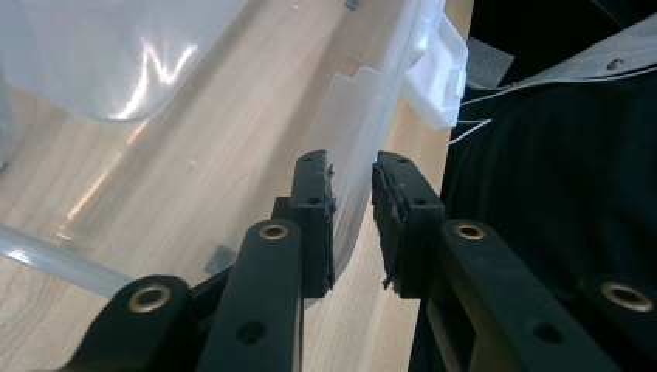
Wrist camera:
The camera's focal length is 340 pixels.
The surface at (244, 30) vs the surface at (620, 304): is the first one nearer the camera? no
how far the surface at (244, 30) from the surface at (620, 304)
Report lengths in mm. 257
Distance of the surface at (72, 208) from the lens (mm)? 163
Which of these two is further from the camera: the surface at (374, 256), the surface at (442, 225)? surface at (374, 256)
